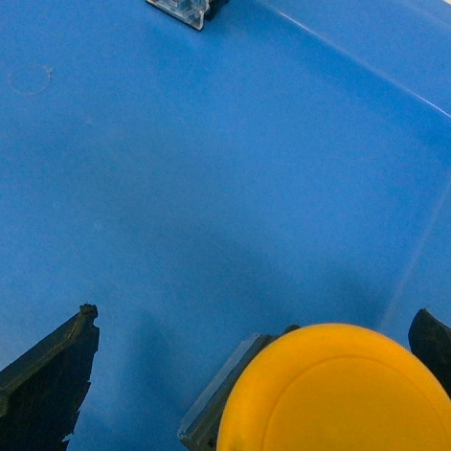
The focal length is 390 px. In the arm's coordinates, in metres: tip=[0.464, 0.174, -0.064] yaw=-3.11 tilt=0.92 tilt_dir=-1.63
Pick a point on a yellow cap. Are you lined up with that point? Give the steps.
Yellow cap: at (347, 400)
Where the gripper would land if it went straight down: (234, 341)
Error right in the image ≈ 0.007 m
Error up in the image ≈ -0.018 m
Image right, in the arm's axes = (cos(yaw), sin(yaw)) = (cos(-3.11), sin(-3.11)) = (-1.000, -0.032)
Image up, in the arm's axes = (-sin(yaw), cos(yaw)) = (0.032, -1.000)
Move = error right × image right + error up × image up = 0.007 × (-1.000, -0.032) + (-0.018) × (0.032, -1.000) = (-0.008, 0.018) m
Goal = tip + move = (0.464, 0.174) + (-0.008, 0.018) = (0.456, 0.192) m
Length of the move = √((-0.008)² + 0.018²) = 0.01970 m
Lined up (within 0.02 m)? 0.01970 < 0.02, so yes
